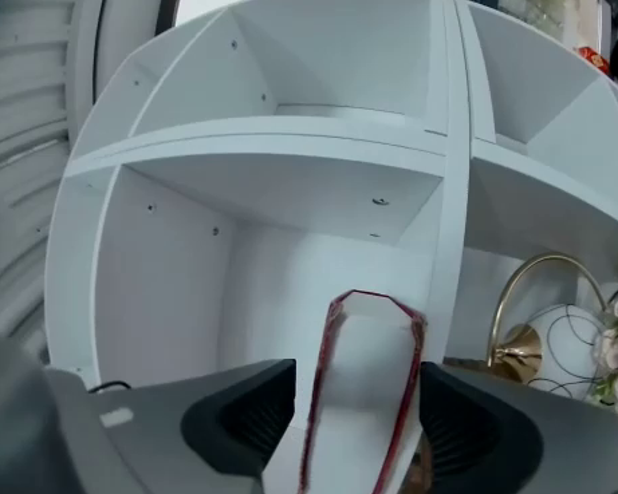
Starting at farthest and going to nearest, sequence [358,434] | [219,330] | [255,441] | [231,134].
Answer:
[219,330]
[231,134]
[358,434]
[255,441]

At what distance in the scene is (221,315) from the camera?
1.298ft

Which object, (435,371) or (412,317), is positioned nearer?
(435,371)

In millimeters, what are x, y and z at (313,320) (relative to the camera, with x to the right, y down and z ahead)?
(4, 129, 343)

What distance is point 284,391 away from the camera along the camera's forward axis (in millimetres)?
76

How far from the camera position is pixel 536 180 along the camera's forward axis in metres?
0.078

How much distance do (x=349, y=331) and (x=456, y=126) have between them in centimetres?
14.1

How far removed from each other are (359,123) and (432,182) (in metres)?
0.059

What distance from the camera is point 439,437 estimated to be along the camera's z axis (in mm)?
49

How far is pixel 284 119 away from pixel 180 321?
0.326m

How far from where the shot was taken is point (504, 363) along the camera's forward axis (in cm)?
12.9

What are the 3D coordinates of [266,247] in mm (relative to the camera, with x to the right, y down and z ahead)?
(-81, 0, 388)

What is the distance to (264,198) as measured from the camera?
23.6 cm

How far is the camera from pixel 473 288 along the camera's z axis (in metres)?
0.278

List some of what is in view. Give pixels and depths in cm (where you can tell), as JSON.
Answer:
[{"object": "gold wire lamp", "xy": [539, 334]}, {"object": "book", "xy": [355, 441], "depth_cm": 7.9}]

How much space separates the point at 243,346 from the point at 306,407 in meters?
0.172

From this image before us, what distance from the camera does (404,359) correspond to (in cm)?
8.3

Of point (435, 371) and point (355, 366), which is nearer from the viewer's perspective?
point (435, 371)
